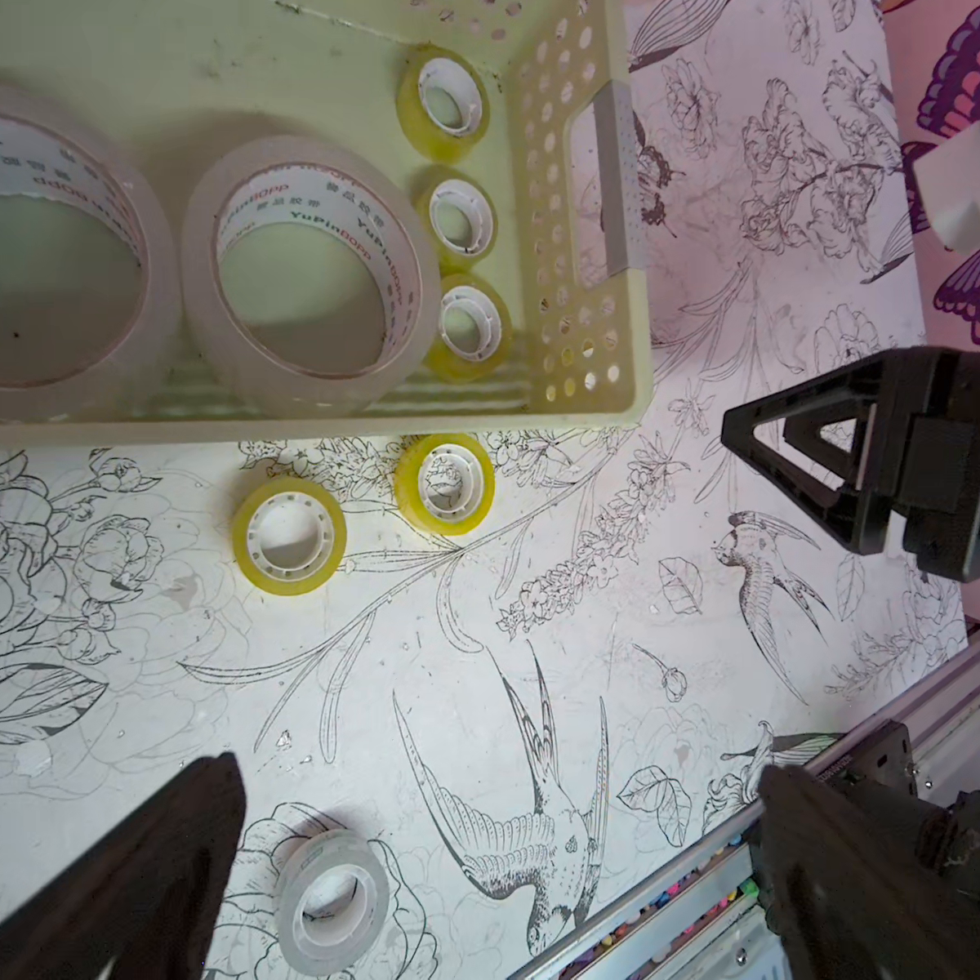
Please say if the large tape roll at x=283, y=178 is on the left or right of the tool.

left

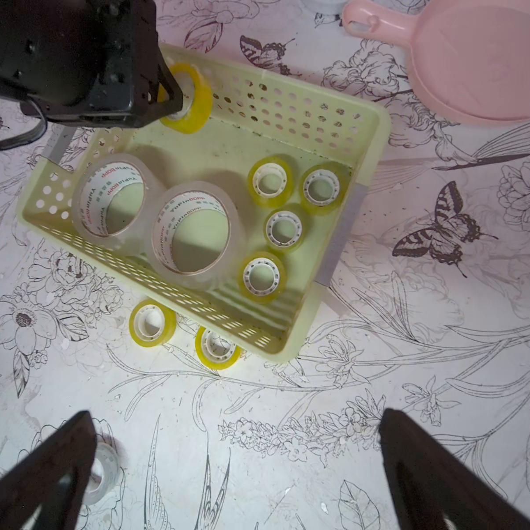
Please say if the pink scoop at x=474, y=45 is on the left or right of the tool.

right

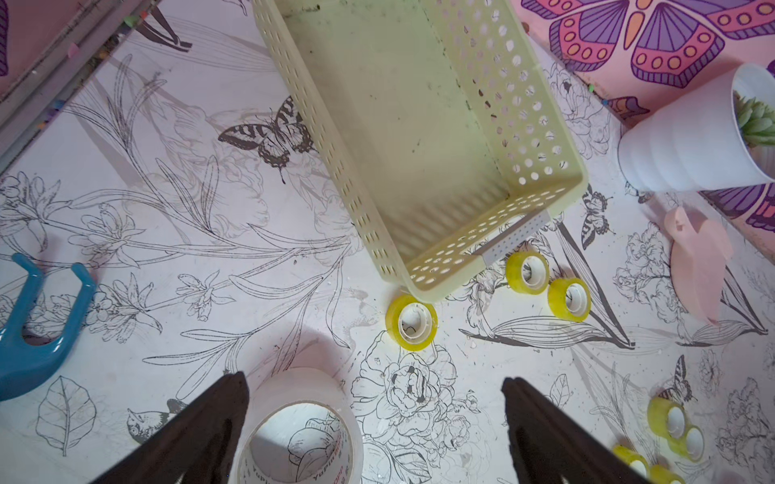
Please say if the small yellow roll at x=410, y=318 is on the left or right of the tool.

right

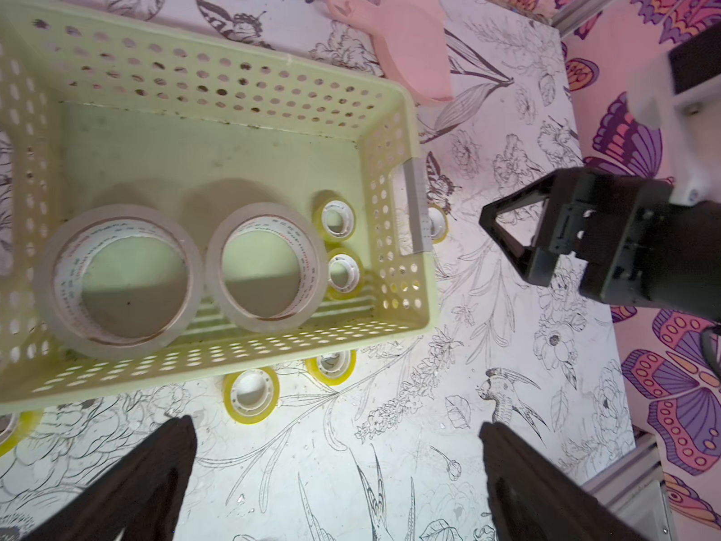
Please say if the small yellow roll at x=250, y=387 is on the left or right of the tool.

left

